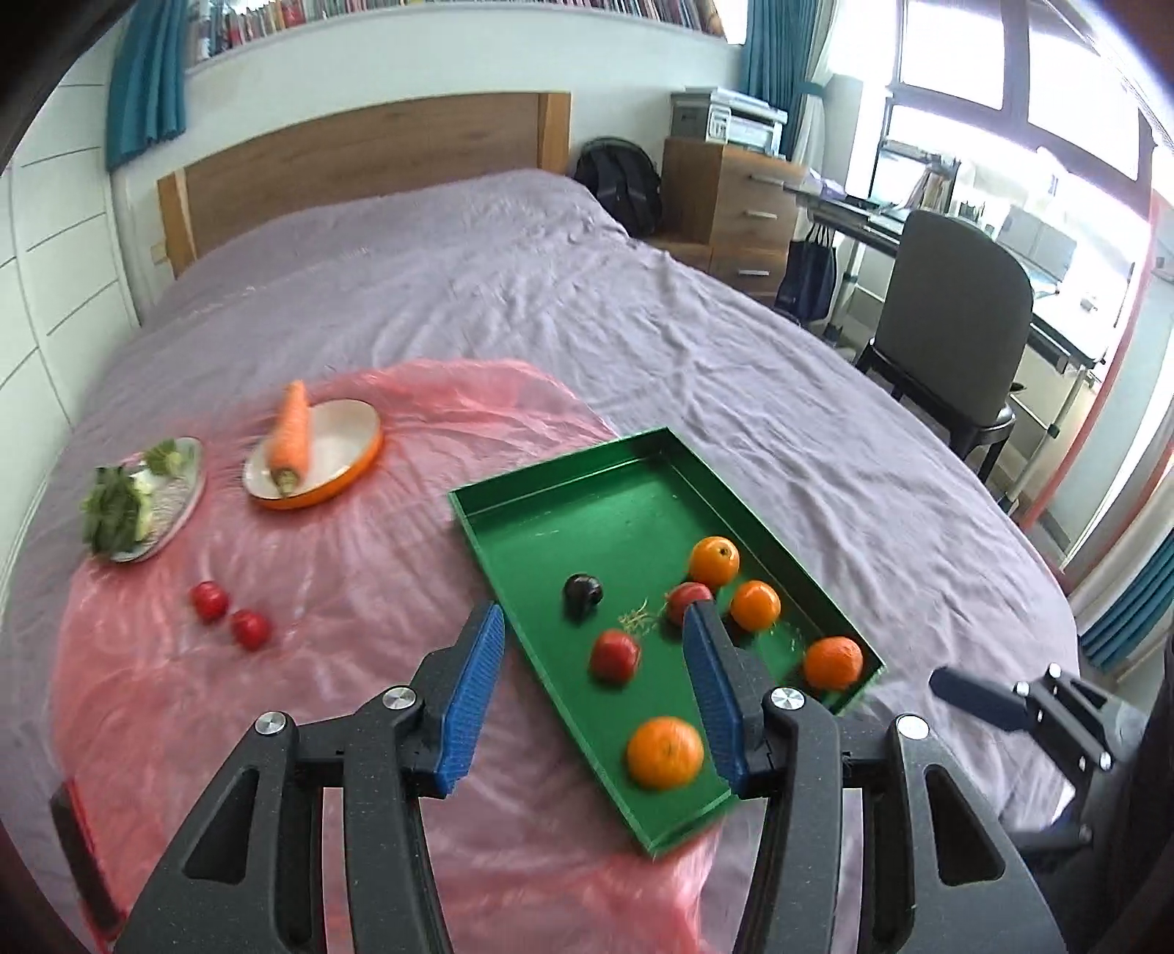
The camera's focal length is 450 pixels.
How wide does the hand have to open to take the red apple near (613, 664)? Something like 1.2 inches.
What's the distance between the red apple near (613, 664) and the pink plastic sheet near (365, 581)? About 8.0 inches apart.
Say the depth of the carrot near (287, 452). Looks like 14.6 inches.
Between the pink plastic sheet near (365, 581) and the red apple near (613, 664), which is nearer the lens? Should be the red apple.
